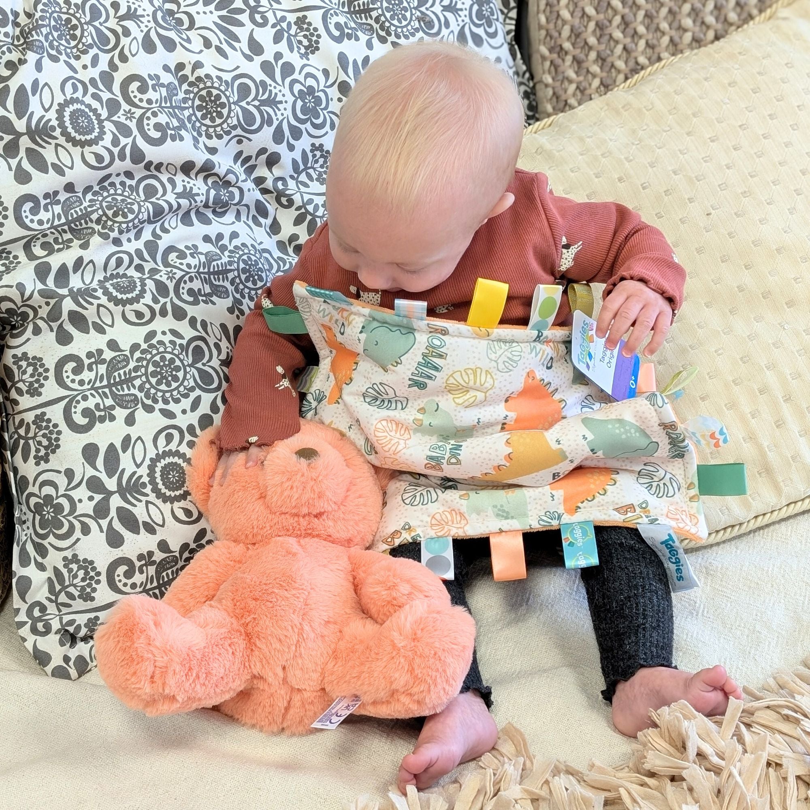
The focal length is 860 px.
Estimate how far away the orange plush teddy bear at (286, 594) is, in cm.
75.9
